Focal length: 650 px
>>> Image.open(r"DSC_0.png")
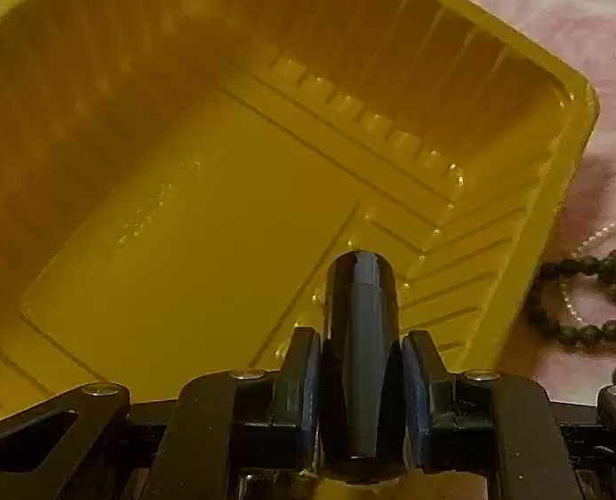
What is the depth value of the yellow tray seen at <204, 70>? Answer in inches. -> About 11.2 inches from the camera.
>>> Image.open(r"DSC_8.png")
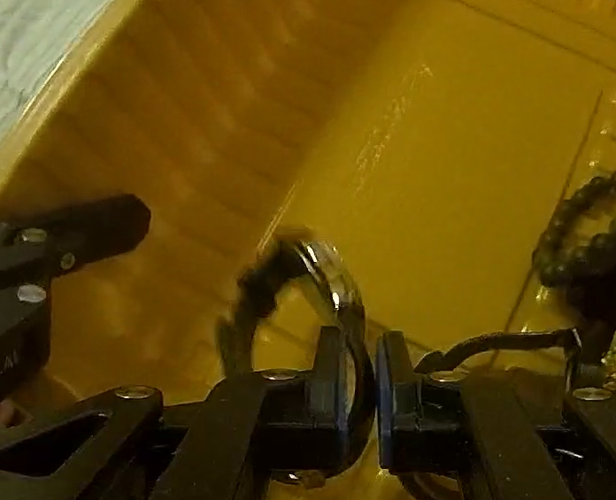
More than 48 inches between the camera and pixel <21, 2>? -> No.
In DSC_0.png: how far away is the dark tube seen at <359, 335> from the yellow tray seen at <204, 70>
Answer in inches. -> They're about 7.8 inches apart.
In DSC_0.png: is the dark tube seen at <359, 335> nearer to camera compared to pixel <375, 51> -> Yes.
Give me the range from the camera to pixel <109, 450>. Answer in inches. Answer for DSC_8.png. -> 3.0 inches or so.
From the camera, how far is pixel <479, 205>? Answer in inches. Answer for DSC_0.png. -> It's roughly 10.1 inches from the lens.
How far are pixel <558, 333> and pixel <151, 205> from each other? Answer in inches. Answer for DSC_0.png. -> Straight line: 6.2 inches.
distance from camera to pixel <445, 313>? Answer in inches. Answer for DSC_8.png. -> Pixel <445, 313> sits about 8.0 inches away.
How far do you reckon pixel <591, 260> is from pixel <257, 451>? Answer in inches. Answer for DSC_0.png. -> Roughly 7.0 inches.
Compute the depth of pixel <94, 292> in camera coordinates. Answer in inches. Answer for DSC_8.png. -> About 7.7 inches.
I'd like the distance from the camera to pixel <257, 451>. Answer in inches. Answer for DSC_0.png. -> It's 3.5 inches away.
